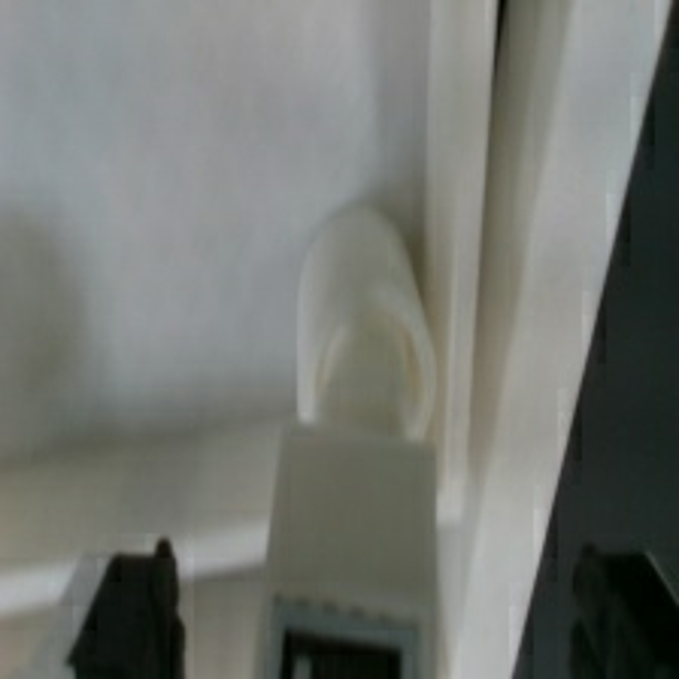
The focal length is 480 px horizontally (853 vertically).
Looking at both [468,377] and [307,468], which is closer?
[307,468]

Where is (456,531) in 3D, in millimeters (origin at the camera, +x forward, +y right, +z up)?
(133, 31, -31)

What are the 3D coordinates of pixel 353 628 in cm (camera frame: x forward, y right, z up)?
(8.2, 0.1, -2.8)

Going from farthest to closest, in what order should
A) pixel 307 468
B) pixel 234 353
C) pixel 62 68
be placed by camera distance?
pixel 234 353, pixel 62 68, pixel 307 468

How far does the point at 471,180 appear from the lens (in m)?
0.112

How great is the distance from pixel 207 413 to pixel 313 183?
5.0cm

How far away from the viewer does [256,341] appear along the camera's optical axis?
13.7 centimetres

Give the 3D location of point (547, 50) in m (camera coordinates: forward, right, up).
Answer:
(0.100, 0.042, 0.033)

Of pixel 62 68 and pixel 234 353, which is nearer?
pixel 62 68

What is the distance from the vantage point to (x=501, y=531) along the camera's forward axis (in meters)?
0.132

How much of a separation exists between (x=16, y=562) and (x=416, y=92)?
0.398 ft

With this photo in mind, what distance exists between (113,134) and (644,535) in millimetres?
192

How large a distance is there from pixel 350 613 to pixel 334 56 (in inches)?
2.96

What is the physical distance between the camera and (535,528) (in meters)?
0.133

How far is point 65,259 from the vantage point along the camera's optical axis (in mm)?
125

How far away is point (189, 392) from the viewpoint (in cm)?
13.9

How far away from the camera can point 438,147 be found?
12.3cm

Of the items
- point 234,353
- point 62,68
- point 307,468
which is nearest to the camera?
point 307,468

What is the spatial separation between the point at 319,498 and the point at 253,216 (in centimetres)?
5.5

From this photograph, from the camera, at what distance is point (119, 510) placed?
0.129 m

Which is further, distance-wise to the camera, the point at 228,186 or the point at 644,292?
the point at 644,292

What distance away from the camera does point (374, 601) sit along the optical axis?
0.083 m

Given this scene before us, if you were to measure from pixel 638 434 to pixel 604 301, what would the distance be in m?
0.037
